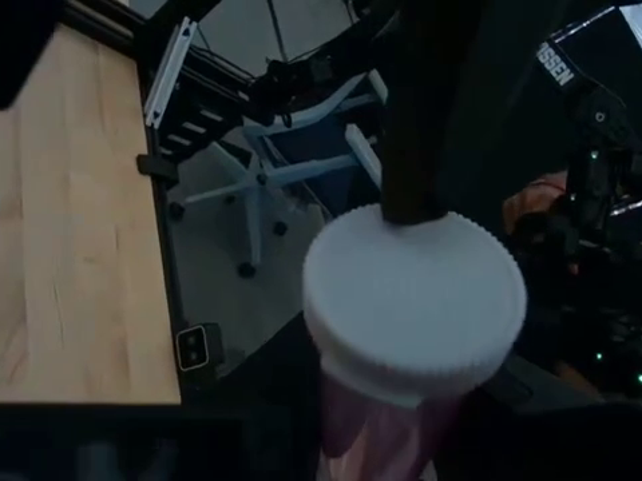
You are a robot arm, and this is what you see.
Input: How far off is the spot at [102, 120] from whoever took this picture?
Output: Depth: 54 centimetres.
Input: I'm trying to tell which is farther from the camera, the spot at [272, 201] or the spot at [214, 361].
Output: The spot at [272, 201] is further.
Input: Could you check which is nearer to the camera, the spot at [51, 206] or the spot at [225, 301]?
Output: The spot at [51, 206], it seems.
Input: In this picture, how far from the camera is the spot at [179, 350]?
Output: The camera is 49 centimetres from the spot at [179, 350].
